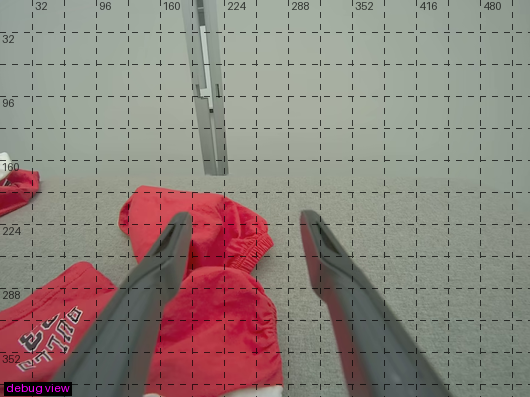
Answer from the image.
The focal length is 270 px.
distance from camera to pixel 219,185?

17.9 in.

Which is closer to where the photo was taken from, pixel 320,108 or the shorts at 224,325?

The shorts at 224,325.

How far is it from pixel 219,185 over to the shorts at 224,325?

11.5 in.

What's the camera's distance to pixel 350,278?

3.1 in.

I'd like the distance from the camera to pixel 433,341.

8.8 in.

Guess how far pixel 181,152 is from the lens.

31.4 in.

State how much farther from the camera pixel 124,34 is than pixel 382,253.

13.7 in.

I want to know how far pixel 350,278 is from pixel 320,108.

27.7 in.

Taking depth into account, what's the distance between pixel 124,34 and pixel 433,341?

33.1 in.

